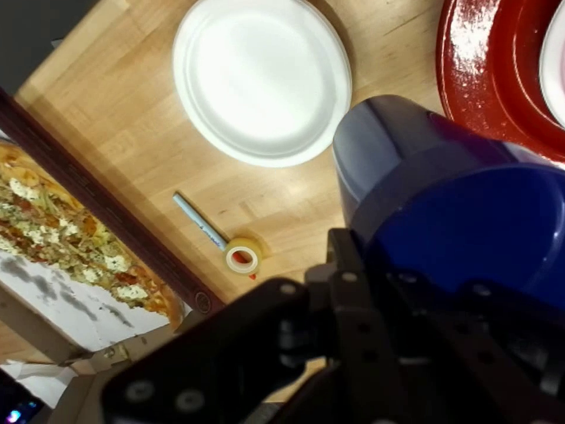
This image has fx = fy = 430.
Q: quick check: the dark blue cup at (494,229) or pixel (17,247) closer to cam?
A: The dark blue cup at (494,229).
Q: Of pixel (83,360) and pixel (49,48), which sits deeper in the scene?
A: Pixel (83,360).
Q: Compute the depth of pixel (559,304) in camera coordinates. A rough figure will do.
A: About 176 millimeters.
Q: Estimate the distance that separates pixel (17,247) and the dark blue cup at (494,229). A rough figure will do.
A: About 671 millimeters.
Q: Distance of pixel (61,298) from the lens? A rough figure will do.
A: About 740 millimeters.
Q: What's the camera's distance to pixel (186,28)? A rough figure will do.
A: About 342 millimeters.
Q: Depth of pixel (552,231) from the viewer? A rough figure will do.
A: About 176 millimeters.
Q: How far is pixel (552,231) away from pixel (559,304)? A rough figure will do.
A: About 30 millimeters.
